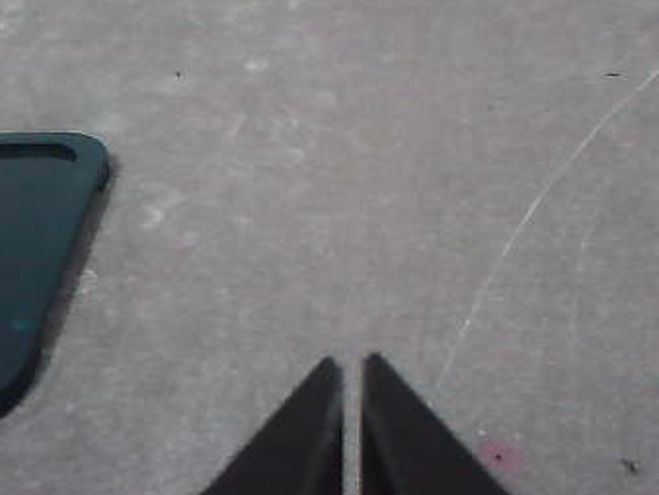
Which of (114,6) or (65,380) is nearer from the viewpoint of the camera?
(65,380)

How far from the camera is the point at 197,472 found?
10.01 inches

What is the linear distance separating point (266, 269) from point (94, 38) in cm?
22.5

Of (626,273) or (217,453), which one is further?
(626,273)

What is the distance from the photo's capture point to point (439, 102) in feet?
1.383

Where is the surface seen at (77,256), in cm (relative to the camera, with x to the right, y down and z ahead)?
(-9.4, 0.3, 33.0)

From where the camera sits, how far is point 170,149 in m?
0.389

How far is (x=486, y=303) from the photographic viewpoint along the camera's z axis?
30.8cm

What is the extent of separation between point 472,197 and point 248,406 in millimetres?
137

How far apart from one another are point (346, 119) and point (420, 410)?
0.313 m

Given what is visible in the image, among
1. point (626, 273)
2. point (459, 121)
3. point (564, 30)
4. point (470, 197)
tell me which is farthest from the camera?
point (564, 30)

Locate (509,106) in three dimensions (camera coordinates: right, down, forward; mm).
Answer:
(87, -68, 418)

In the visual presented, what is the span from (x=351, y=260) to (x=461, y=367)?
0.064 m

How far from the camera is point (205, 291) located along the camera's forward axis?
0.314m

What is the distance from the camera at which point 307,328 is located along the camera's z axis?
0.299m

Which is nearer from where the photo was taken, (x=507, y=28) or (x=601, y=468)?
(x=601, y=468)

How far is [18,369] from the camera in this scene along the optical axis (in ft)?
0.909

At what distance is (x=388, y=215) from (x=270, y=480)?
10.37 inches

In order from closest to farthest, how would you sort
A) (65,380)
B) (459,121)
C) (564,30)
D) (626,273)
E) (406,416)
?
(406,416) < (65,380) < (626,273) < (459,121) < (564,30)

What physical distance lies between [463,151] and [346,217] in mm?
72

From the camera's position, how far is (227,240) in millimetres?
337

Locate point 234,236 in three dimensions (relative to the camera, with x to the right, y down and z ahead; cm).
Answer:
(-3.6, -0.4, 33.8)

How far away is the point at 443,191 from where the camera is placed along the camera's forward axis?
36.1 cm
